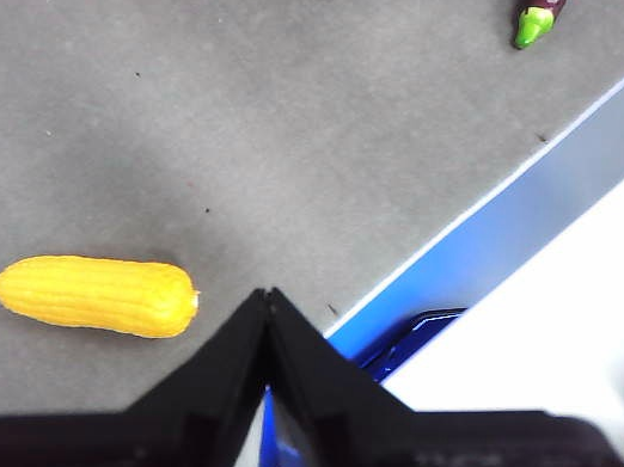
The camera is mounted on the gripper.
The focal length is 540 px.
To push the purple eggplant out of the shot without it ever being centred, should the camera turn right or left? left
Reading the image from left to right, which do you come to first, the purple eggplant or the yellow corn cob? the yellow corn cob
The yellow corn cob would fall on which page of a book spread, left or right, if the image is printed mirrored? right
